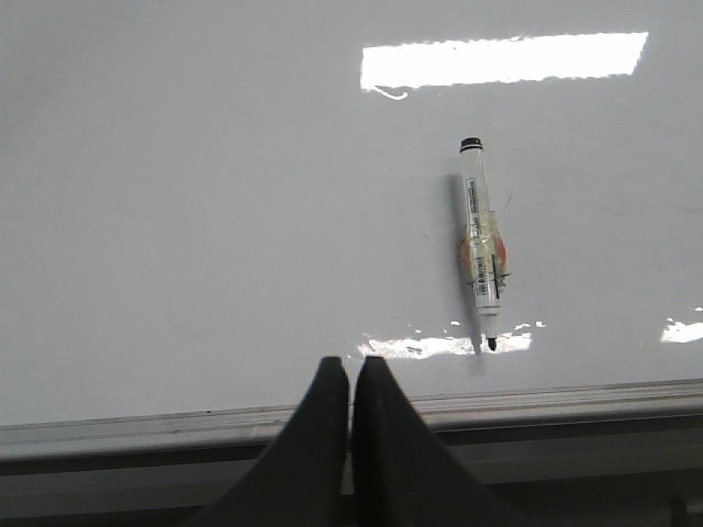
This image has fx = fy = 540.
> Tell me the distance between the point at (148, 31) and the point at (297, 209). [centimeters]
Approx. 17.5 centimeters
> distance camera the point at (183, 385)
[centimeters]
Approx. 32.7 centimeters
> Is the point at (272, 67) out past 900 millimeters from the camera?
No
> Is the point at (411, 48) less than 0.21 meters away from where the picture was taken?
No
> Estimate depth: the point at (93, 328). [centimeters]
Approx. 33.4 centimeters
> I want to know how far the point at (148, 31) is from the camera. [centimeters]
Approx. 39.8 centimeters
